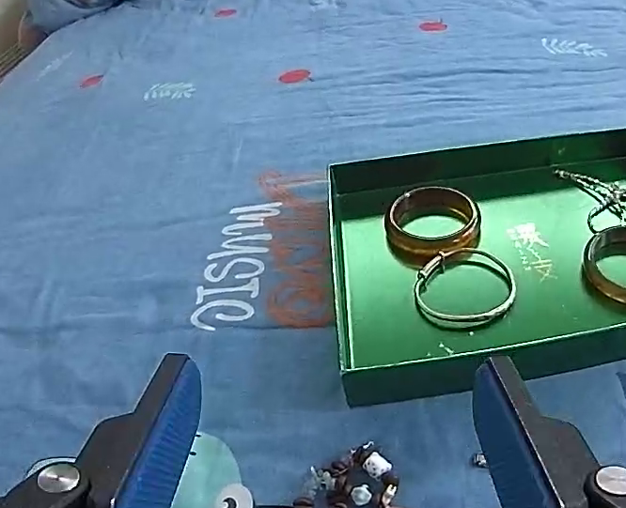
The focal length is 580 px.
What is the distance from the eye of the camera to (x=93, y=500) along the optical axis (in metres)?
0.07

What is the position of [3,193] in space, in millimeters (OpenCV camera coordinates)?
(-387, -69, 646)

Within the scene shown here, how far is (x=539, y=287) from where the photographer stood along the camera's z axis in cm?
38.0

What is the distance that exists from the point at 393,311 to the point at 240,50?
611mm

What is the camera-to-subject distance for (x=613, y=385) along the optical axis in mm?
307

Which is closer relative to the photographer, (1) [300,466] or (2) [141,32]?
(1) [300,466]

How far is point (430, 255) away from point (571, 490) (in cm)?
35.3

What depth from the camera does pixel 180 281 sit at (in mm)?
452

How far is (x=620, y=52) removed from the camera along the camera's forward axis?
2.218 feet

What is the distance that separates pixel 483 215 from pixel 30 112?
2.468 feet

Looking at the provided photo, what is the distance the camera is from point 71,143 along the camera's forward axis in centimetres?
70.7

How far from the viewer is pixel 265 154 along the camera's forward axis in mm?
587

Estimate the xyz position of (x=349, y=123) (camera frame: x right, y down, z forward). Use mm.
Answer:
(38, -139, 606)

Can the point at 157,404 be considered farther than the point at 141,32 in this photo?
No

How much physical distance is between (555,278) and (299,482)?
223 mm

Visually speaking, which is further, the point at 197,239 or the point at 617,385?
the point at 197,239

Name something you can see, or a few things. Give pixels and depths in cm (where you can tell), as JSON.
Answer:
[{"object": "silver bangle", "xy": [462, 293]}, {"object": "green tray", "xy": [549, 361], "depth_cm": 31.7}, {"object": "beaded bracelet", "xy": [352, 490]}, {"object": "chain necklace", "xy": [625, 201]}]

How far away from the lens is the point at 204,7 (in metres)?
1.12
